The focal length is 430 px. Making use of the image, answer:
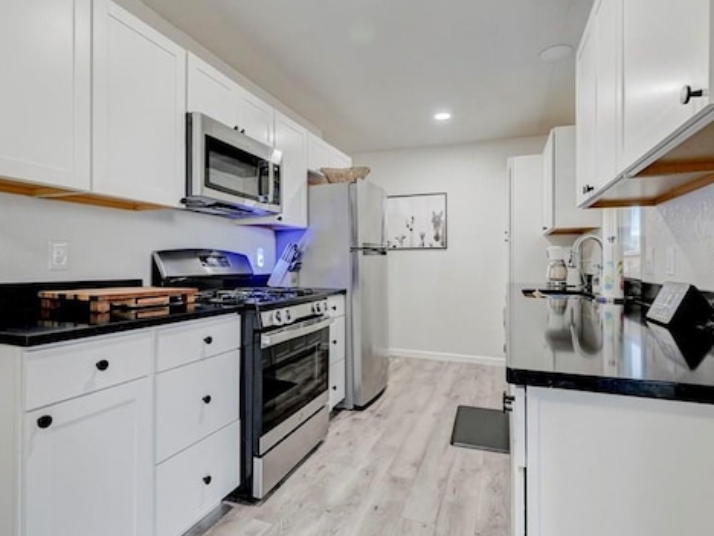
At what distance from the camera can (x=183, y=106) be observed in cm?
211

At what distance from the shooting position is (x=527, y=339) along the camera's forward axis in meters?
1.22

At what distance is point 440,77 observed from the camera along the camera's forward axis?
3.20 meters

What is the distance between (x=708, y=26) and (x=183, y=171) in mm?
1977

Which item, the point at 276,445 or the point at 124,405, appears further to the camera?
the point at 276,445

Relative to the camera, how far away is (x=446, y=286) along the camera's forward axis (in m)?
4.91

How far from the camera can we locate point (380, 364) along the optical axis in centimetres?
364

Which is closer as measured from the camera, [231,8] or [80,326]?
[80,326]

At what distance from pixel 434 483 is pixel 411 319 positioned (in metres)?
2.91

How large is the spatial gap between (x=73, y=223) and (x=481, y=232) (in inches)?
155

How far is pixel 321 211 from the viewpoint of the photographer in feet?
11.0

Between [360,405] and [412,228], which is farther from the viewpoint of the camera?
[412,228]

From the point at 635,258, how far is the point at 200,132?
2362mm

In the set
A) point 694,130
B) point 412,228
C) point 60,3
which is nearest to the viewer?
point 694,130

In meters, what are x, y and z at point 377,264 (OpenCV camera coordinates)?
(0.16, -0.02, 3.62)

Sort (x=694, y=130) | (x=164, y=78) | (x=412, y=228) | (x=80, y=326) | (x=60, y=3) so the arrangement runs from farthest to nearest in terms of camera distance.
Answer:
(x=412, y=228)
(x=164, y=78)
(x=60, y=3)
(x=80, y=326)
(x=694, y=130)

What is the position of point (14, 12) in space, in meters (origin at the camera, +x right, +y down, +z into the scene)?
(-1.10, -0.81, 1.36)

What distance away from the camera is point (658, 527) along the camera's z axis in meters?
0.84

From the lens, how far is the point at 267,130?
282cm

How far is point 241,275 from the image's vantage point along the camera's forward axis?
288cm

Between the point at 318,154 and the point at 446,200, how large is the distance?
1.92 meters

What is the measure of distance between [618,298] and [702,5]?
193cm

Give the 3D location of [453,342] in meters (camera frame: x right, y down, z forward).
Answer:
(1.07, 0.84, 4.87)
